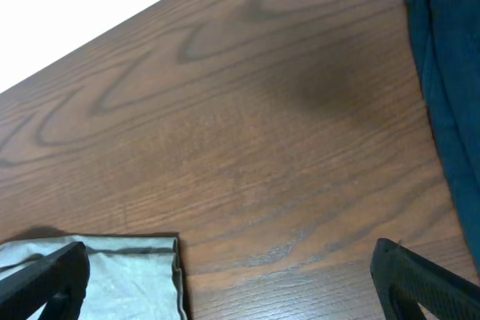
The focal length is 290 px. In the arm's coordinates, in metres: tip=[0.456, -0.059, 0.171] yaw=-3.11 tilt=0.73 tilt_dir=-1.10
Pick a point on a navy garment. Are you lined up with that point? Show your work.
Navy garment: at (462, 29)
Going straight down, the gripper lands at: (298, 238)
Offset right in the picture ≈ 0.140 m
Offset up in the picture ≈ 0.169 m
Picture right, in the arm's axes = (cos(yaw), sin(yaw)) = (cos(-3.11), sin(-3.11)) = (-1.000, -0.032)
Picture up, in the arm's axes = (-sin(yaw), cos(yaw)) = (0.032, -1.000)
Move = offset right * picture right + offset up * picture up = 0.140 * (-1.000, -0.032) + 0.169 * (0.032, -1.000) = (-0.135, -0.173) m
New position = tip + move = (0.456, -0.059) + (-0.135, -0.173) = (0.321, -0.232) m
Distance to move = sqrt((-0.135)^2 + (-0.173)^2) = 0.219 m
Lined up (within 0.02 m)? 0.219 >= 0.02, so no
